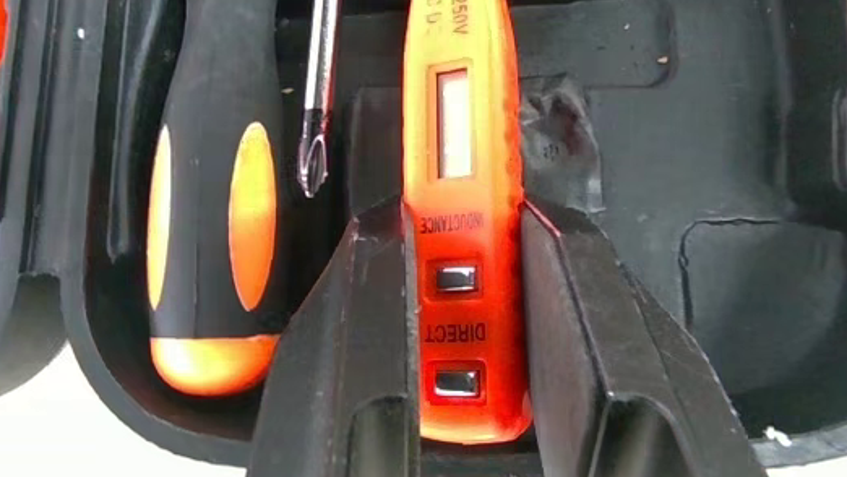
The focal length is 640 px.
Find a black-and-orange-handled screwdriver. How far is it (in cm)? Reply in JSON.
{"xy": [214, 214], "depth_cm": 10.2}
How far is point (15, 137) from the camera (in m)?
0.110
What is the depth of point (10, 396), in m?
0.129
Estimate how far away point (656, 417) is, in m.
0.058
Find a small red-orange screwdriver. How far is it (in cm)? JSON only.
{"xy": [460, 141], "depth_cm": 9.4}
